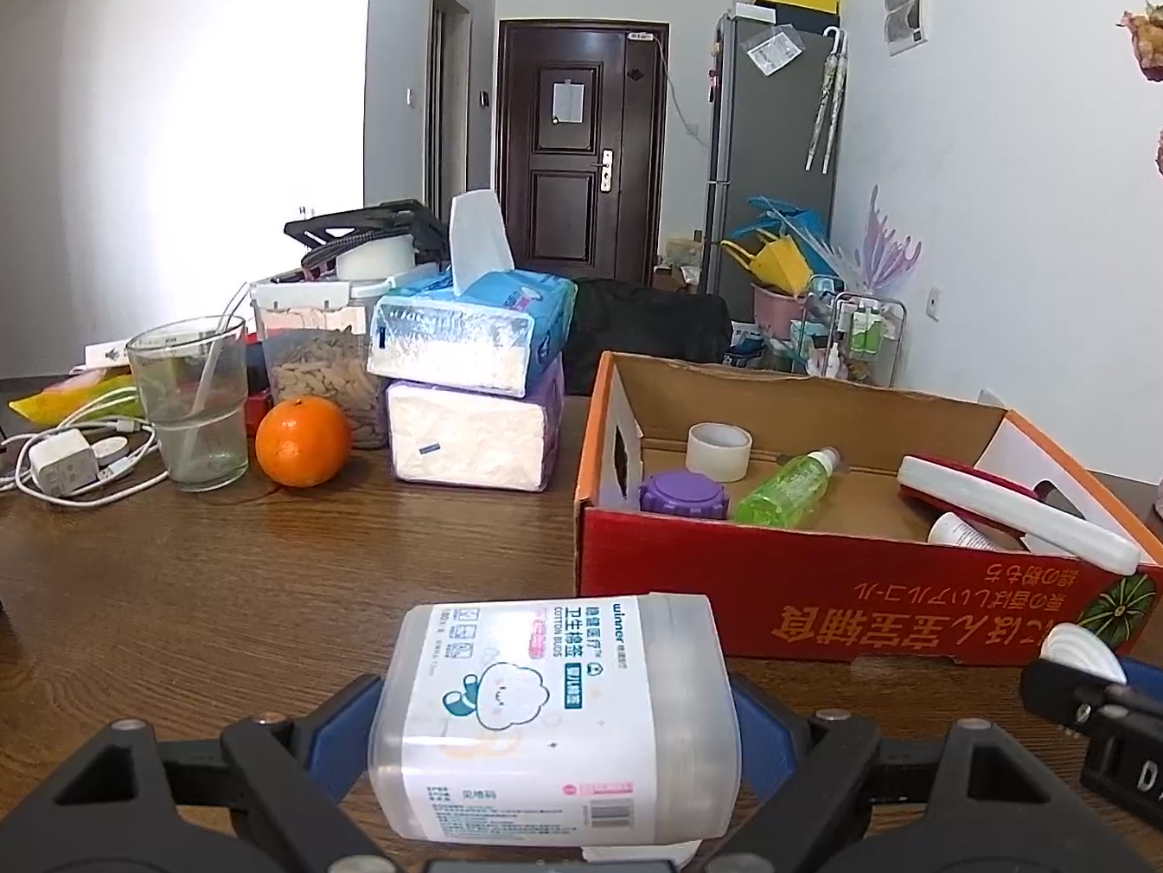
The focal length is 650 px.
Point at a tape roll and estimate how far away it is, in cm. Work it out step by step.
Position in the image: (718, 450)
Edge pixels: (688, 447), (749, 458)
Apparent span = sqrt((749 - 688)^2 + (458 - 447)^2) = 62 px
Real span: about 4.2 cm
Distance from the camera = focal length * real span / apparent span = 650 * 4.2 / 62 = 44.0 cm
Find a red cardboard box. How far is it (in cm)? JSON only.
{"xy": [857, 582], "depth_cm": 24.7}
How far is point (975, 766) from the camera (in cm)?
8.1
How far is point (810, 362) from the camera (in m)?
2.038
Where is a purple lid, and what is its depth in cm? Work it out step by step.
Position in the image: (669, 492)
Edge pixels: (641, 488), (728, 498)
Apparent span = sqrt((728 - 641)^2 + (498 - 488)^2) = 88 px
Real span: about 5.2 cm
Distance from the camera = focal length * real span / apparent span = 650 * 5.2 / 88 = 38.4 cm
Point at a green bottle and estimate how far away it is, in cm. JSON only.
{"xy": [780, 500], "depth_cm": 34.6}
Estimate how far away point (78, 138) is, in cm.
216.4
